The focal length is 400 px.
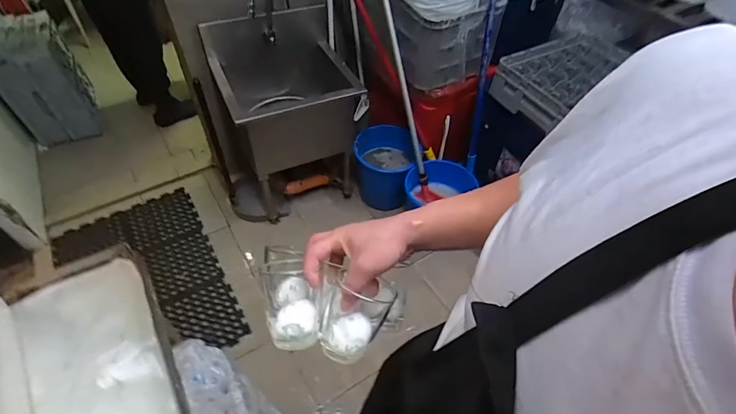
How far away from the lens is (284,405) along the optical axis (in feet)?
4.60

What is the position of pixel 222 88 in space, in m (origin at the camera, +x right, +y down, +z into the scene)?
(-0.538, -0.437, 1.468)

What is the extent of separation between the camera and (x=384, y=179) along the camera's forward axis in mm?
1751

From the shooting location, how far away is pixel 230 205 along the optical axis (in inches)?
73.05

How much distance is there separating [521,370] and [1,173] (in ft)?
7.57

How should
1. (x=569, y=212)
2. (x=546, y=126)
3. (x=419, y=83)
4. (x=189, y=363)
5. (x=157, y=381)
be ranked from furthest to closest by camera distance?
(x=419, y=83) > (x=546, y=126) > (x=189, y=363) > (x=157, y=381) > (x=569, y=212)

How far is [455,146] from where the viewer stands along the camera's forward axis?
1.83 metres

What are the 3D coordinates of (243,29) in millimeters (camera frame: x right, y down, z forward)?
(-473, -671, 1504)

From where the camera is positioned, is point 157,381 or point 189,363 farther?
point 189,363

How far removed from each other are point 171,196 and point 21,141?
31.54 inches

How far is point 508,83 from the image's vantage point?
143.0cm

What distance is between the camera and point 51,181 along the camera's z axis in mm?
1984

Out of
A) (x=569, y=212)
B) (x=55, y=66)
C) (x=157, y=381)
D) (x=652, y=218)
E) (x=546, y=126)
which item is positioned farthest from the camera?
(x=55, y=66)

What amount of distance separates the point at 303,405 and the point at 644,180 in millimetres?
1444

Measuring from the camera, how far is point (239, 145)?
1.72 metres

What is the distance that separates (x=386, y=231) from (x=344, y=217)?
1481 mm

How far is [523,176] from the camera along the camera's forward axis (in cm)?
31.7

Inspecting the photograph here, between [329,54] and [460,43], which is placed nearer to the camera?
[460,43]

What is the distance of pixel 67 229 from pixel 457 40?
1872mm

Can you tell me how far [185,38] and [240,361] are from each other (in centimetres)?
123.3

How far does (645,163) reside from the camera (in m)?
0.21

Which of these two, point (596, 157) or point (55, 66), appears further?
point (55, 66)

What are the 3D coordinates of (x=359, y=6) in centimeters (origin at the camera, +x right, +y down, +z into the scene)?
(-3.4, -85.0, 168.2)
